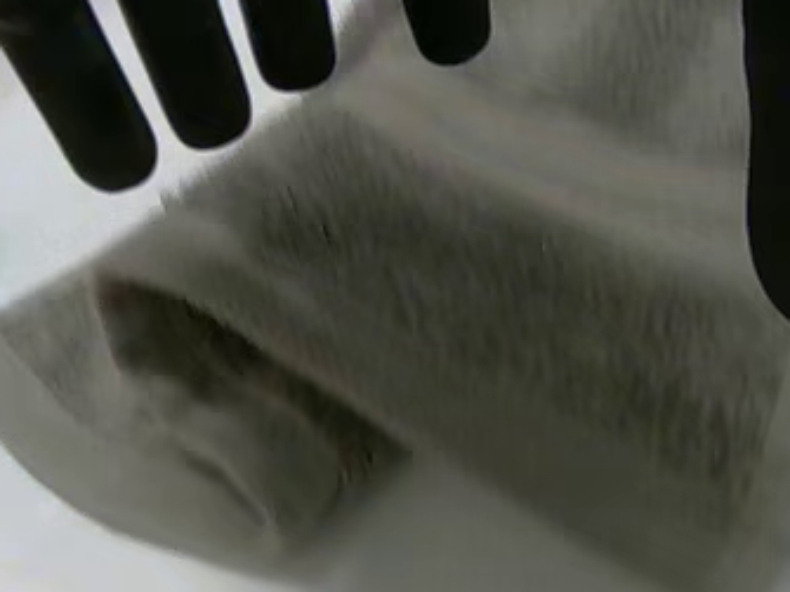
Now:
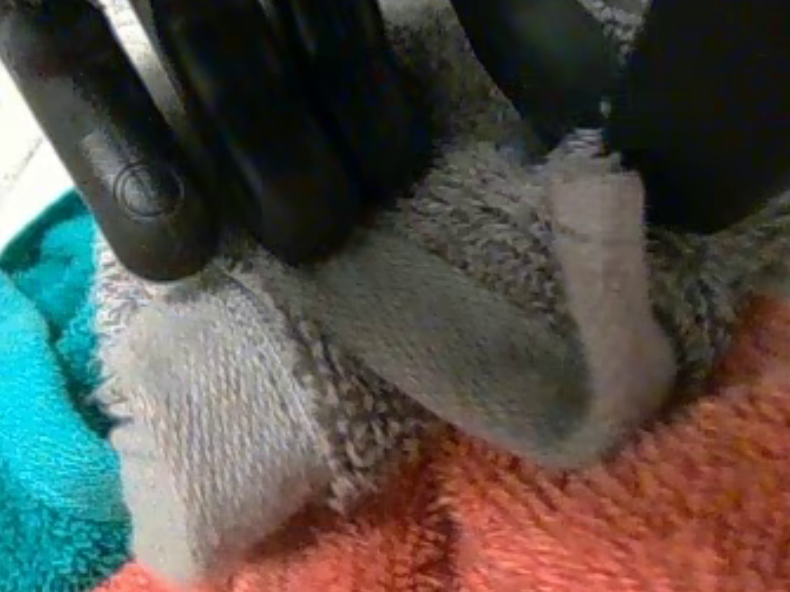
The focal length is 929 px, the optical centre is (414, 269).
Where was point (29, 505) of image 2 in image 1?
out of view
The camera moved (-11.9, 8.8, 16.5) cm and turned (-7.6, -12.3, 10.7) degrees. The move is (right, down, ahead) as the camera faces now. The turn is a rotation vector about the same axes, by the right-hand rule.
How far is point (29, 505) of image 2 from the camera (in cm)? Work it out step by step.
In image 1: out of view, so can't triangulate
Depth ≈ 15.7 cm
